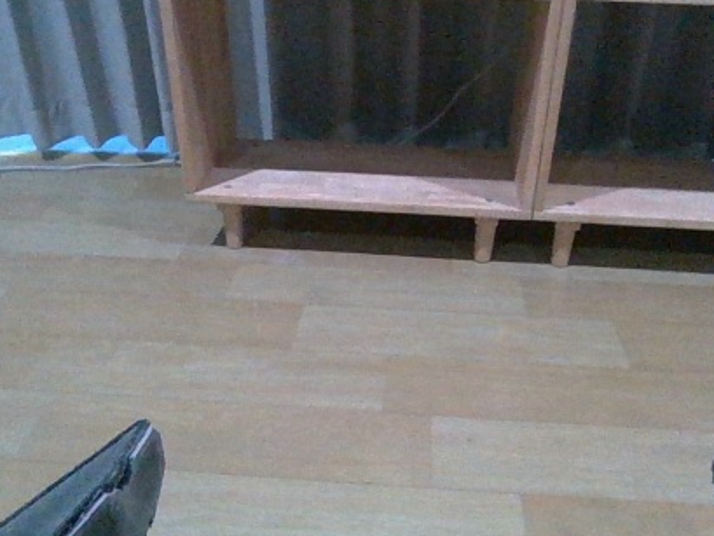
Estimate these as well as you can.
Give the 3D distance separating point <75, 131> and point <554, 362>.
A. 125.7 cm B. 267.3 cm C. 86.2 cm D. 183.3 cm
A
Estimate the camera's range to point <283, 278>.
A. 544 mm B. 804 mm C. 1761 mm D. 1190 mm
D
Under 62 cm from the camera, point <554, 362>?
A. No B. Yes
A
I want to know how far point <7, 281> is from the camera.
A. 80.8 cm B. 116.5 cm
B
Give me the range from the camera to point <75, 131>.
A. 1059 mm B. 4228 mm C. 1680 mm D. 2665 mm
C
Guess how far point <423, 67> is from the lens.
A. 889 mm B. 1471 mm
B
